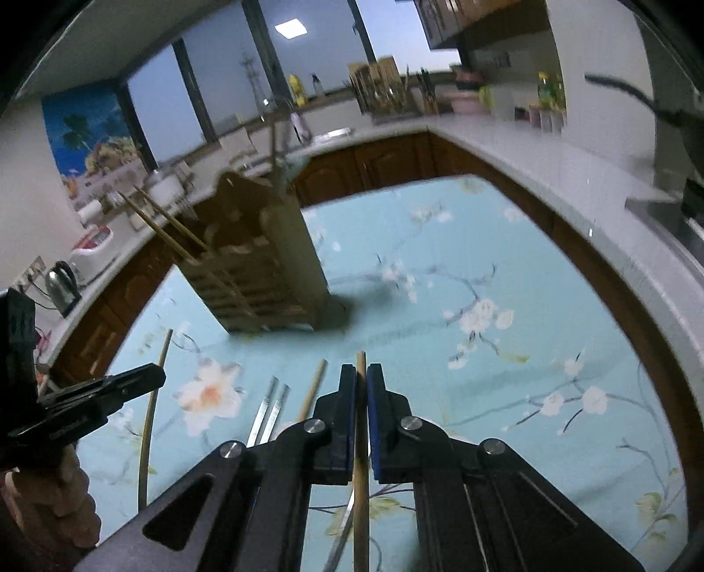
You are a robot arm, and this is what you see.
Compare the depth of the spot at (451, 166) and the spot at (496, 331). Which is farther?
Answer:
the spot at (451, 166)
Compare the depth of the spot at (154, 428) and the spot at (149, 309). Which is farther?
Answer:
the spot at (149, 309)
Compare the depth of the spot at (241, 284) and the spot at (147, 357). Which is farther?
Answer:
the spot at (147, 357)
